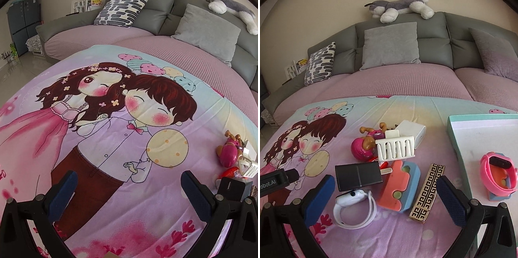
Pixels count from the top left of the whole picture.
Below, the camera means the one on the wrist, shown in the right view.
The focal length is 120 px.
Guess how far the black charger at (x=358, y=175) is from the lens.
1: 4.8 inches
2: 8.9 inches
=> 1
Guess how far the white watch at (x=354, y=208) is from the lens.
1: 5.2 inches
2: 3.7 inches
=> 1
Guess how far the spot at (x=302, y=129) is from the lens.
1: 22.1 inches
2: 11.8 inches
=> 2
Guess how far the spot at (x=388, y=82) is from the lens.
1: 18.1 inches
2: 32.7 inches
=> 1
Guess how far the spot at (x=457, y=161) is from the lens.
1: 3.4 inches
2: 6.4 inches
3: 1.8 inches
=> 2
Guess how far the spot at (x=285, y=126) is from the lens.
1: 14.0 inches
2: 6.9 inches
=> 1
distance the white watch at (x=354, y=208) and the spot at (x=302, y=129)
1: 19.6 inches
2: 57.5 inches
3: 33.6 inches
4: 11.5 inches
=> 4
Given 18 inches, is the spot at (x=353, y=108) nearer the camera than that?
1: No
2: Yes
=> 2
